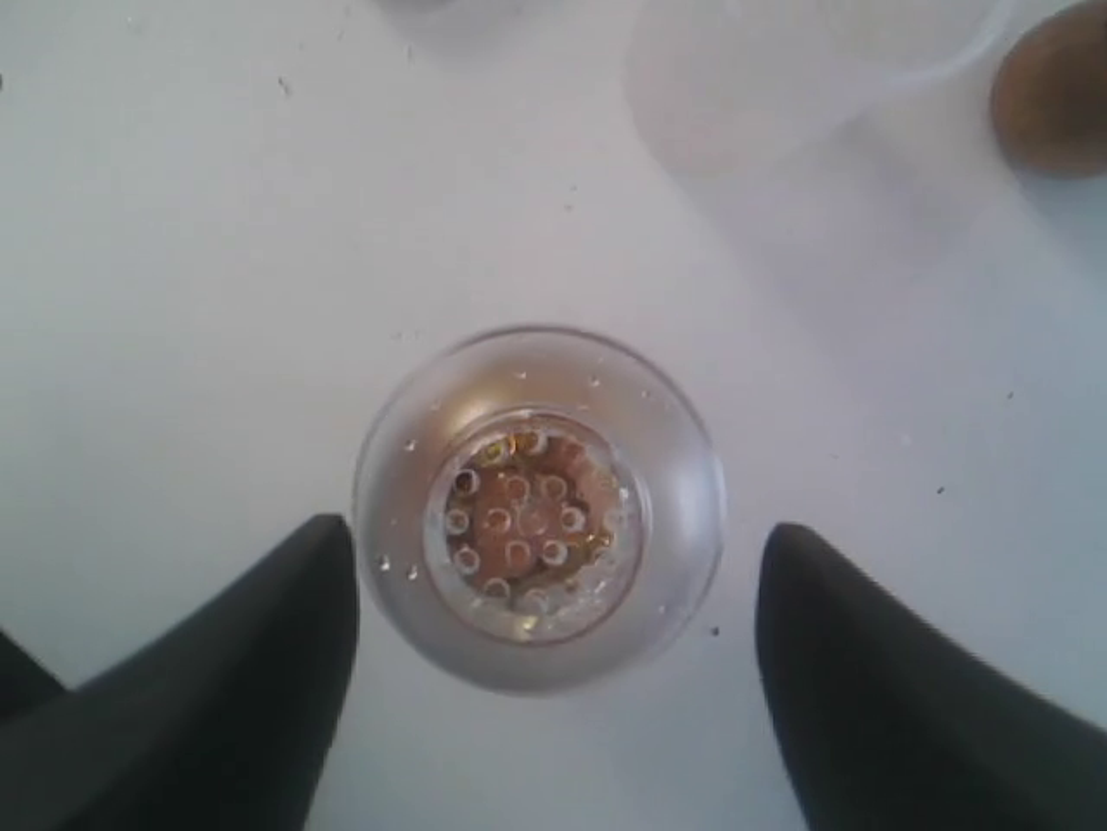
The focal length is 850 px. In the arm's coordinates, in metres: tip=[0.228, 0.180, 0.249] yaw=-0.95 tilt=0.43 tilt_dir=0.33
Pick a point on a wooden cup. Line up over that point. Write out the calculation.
Wooden cup: pixel (1050, 96)
Going straight down, the gripper lands at: (467, 488)
Offset right in the picture ≈ 0.235 m
Offset up in the picture ≈ 0.169 m
Picture right, in the arm's axes = (cos(yaw), sin(yaw)) = (cos(-0.95), sin(-0.95)) = (0.582, -0.813)
Picture up, in the arm's axes = (-sin(yaw), cos(yaw)) = (0.813, 0.582)
Move = offset right × picture right + offset up × picture up = 0.235 × (0.582, -0.813) + 0.169 × (0.813, 0.582) = (0.274, -0.093) m
Goal = tip + move = (0.228, 0.180) + (0.274, -0.093) = (0.502, 0.087) m
Length of the move = √(0.274² + (-0.093)²) = 0.289 m
Lined up before the move (within 0.02 m)? 0.289 ≥ 0.02, so no
